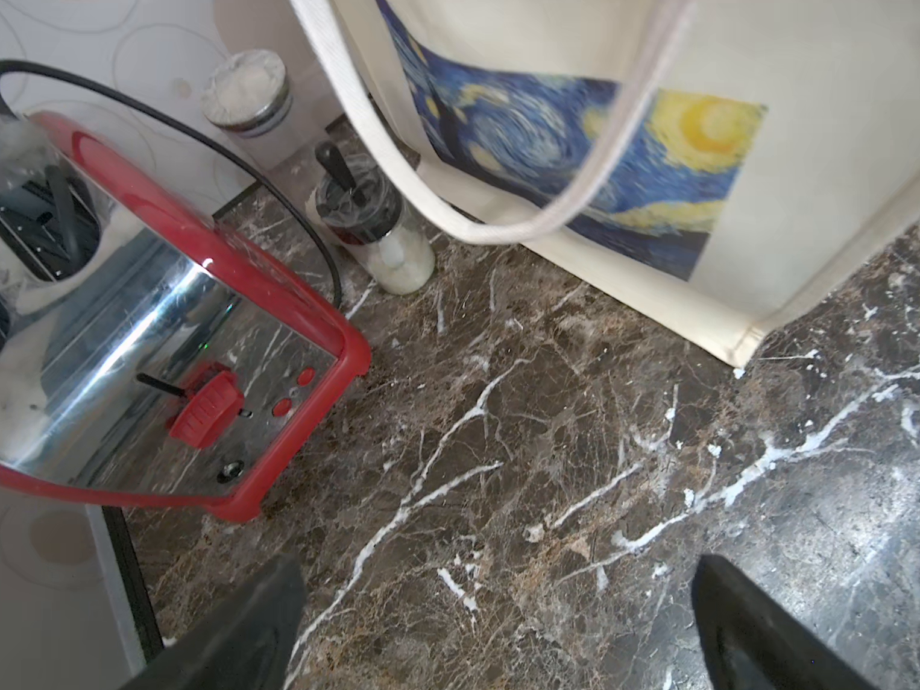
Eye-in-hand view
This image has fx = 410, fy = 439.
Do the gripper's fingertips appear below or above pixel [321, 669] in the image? above
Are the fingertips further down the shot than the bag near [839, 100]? yes
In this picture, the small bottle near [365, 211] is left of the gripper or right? left
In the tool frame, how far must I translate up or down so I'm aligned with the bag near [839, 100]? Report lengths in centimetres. up by 9.6 cm
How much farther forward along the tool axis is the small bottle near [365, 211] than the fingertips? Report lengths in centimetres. 24.8 cm
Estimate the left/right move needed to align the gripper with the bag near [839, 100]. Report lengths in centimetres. right by 12.7 cm
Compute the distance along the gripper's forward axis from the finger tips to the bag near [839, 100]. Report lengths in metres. 0.111 m
